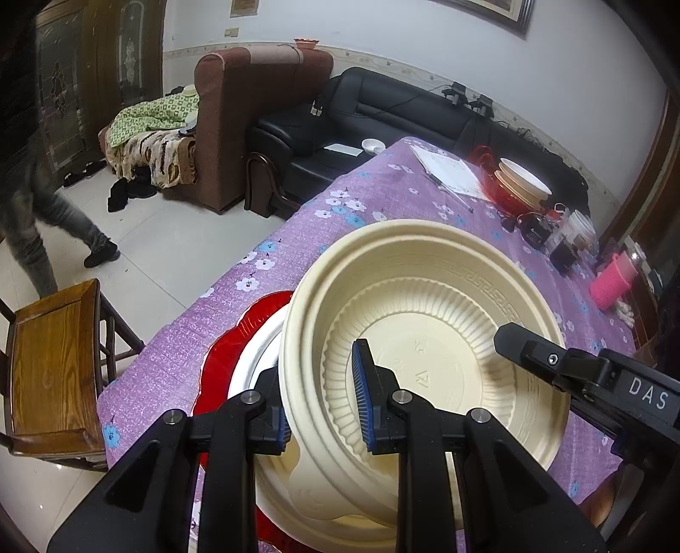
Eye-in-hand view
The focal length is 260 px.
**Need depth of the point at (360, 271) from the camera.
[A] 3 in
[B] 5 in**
B

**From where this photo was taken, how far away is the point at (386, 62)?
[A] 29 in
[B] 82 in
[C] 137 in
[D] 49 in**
D

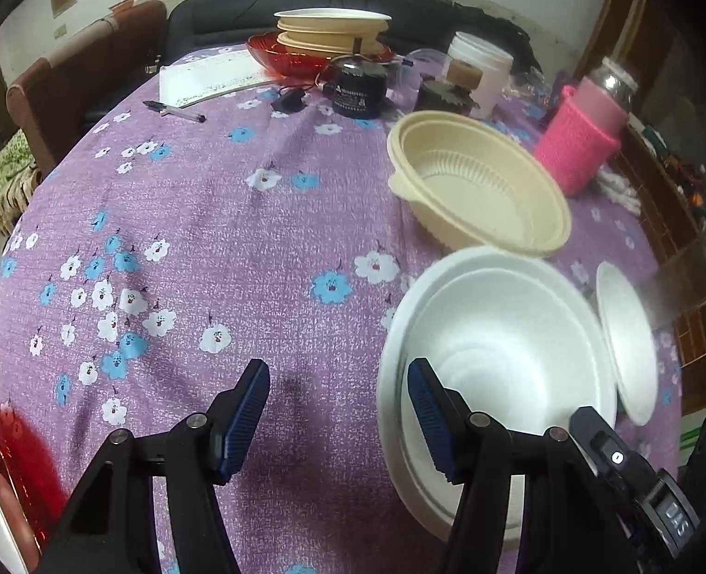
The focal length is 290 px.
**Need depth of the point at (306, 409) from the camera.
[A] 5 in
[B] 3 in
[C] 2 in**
A

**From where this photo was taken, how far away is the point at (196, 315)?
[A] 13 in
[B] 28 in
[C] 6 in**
C

